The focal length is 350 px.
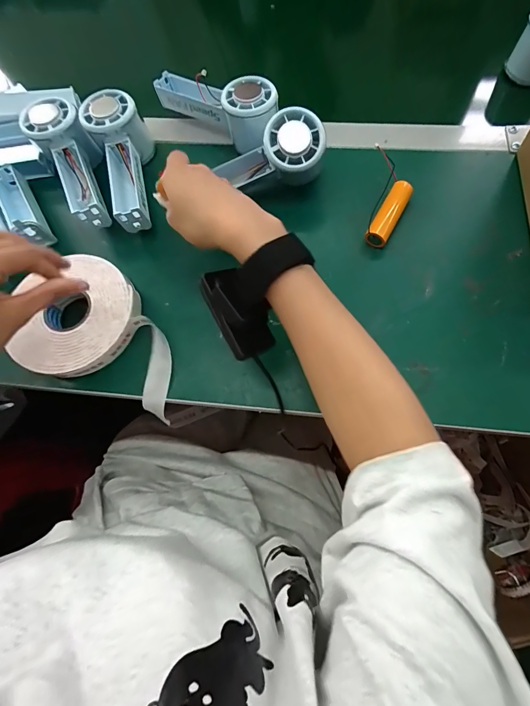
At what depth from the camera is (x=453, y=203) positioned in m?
0.335

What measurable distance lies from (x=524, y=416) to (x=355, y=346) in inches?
6.42

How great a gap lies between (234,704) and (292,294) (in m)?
0.196

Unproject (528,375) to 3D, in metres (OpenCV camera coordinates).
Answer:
(0.226, 0.017, 0.276)

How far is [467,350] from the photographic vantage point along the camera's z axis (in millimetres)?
289

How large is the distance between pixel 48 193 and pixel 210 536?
409 millimetres

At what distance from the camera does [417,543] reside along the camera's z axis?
171 mm

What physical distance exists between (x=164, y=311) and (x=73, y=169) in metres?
0.201

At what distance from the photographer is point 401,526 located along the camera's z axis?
0.178 m

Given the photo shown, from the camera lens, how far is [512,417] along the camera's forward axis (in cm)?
26.9

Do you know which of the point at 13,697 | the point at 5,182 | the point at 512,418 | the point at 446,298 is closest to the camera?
the point at 13,697

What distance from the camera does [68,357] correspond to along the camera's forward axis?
1.083ft

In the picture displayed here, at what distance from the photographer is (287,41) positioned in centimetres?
84.3

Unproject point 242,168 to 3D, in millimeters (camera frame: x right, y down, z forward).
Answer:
(-21, -192, 343)

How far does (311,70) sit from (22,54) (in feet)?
2.383

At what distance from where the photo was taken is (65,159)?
385 mm

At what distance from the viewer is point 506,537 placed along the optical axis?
0.680 m

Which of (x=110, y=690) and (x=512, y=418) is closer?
(x=110, y=690)

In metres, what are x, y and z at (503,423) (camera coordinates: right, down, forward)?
(0.195, 0.055, 0.269)

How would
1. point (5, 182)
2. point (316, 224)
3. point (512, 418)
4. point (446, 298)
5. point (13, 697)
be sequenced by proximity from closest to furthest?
point (13, 697), point (512, 418), point (446, 298), point (316, 224), point (5, 182)

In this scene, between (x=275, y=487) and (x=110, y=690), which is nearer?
(x=110, y=690)

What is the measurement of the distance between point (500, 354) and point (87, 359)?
36.2 centimetres

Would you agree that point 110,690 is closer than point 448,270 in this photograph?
Yes
